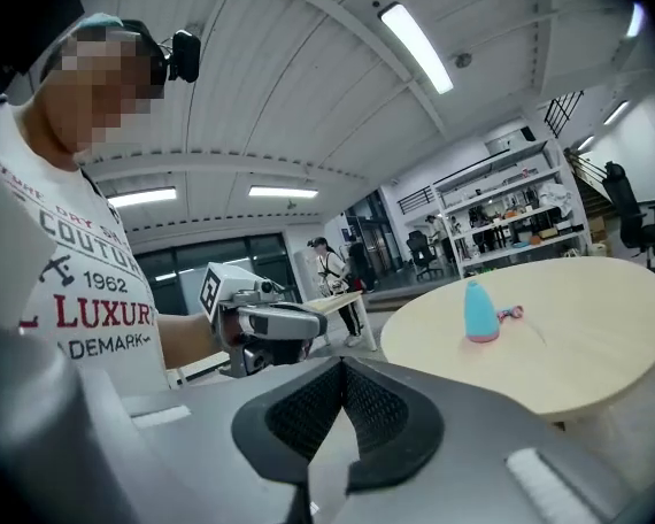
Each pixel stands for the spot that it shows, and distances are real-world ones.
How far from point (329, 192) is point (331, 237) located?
1.65 metres

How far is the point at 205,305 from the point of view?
21.8cm

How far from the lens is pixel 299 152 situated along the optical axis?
235.3 centimetres

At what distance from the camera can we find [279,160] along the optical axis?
2396 millimetres

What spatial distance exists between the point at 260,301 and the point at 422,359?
39.2cm

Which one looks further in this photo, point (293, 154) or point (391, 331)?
point (293, 154)

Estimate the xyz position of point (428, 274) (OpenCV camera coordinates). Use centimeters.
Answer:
(266.1, 30.9, 415.9)

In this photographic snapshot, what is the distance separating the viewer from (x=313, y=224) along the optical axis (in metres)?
5.03

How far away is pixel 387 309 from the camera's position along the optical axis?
3336mm

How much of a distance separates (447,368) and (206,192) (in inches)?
134.14

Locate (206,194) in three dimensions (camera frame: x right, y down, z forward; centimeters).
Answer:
(-201.5, -111.5, 251.5)

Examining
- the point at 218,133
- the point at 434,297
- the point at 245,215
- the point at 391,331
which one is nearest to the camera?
the point at 391,331

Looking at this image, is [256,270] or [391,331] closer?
[391,331]

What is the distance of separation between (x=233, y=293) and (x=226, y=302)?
20 millimetres

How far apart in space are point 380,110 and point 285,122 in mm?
1243

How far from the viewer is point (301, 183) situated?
10.498ft

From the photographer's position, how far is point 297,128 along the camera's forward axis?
1.89m

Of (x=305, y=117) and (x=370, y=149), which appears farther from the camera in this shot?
(x=370, y=149)

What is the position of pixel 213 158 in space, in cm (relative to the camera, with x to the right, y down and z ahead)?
(-142.8, -128.4, 179.8)

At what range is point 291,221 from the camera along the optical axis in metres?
4.55

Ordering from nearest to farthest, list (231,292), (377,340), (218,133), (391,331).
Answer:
(231,292), (391,331), (218,133), (377,340)

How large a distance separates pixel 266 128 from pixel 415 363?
2495 mm

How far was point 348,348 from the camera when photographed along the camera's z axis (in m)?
2.22
